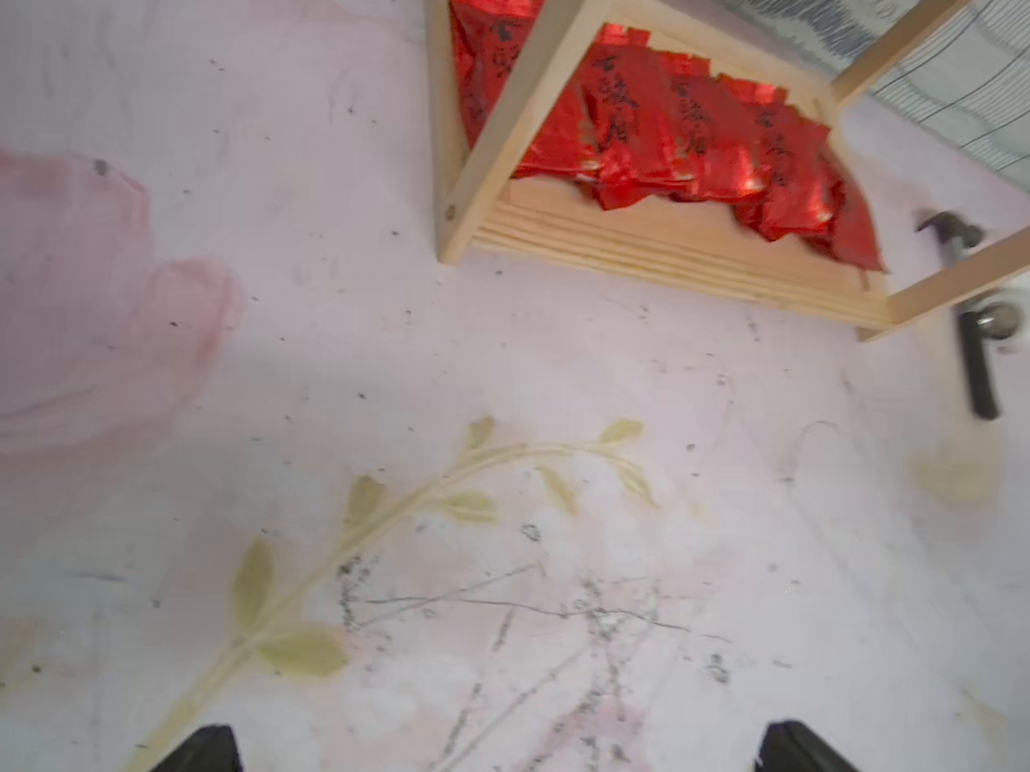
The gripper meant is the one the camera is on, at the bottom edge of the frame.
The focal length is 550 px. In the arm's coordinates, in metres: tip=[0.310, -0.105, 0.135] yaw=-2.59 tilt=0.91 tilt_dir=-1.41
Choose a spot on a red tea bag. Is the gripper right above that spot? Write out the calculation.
Red tea bag: pixel (627, 91)
Where the gripper would land: (359, 711)
Offset right in the image ≈ 0.088 m
Offset up in the image ≈ 0.245 m
Image right, in the arm's axes = (cos(yaw), sin(yaw)) = (cos(-2.59), sin(-2.59)) = (-0.852, -0.524)
Image up, in the arm's axes = (-sin(yaw), cos(yaw)) = (0.524, -0.852)
Move = offset right × image right + offset up × image up = 0.088 × (-0.852, -0.524) + 0.245 × (0.524, -0.852) = (0.053, -0.255) m
Goal = tip + move = (0.310, -0.105) + (0.053, -0.255) = (0.363, -0.360) m
Distance to move = √(0.053² + (-0.255)²) = 0.260 m
Lined up (within 0.02 m)? 0.260 ≥ 0.02, so no
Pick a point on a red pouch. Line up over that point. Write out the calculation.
Red pouch: pixel (496, 12)
Where the gripper would land: (359, 711)
Offset right in the image ≈ 0.026 m
Offset up in the image ≈ 0.265 m
Image right, in the arm's axes = (cos(yaw), sin(yaw)) = (cos(-2.59), sin(-2.59)) = (-0.852, -0.524)
Image up, in the arm's axes = (-sin(yaw), cos(yaw)) = (0.524, -0.852)
Move = offset right × image right + offset up × image up = 0.026 × (-0.852, -0.524) + 0.265 × (0.524, -0.852) = (0.117, -0.239) m
Goal = tip + move = (0.310, -0.105) + (0.117, -0.239) = (0.427, -0.344) m
Distance to move = √(0.117² + (-0.239)²) = 0.266 m
Lined up before moving (within 0.02 m)? 0.266 ≥ 0.02, so no
